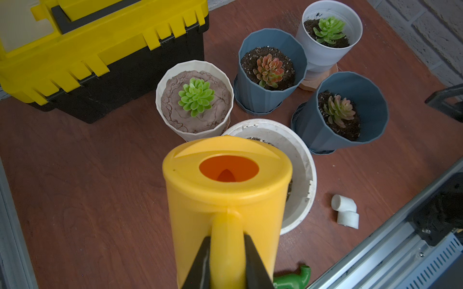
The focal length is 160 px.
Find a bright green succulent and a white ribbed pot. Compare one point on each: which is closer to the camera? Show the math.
Bright green succulent: pixel (196, 94), depth ≈ 28.9 cm
White ribbed pot: pixel (322, 55), depth ≈ 35.9 cm
Comparison: 28.9 < 35.9
Answer: bright green succulent
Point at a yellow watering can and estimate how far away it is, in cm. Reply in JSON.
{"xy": [243, 190], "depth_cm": 7.6}
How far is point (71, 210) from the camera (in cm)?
34.8
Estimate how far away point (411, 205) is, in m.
0.393
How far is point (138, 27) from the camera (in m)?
0.278
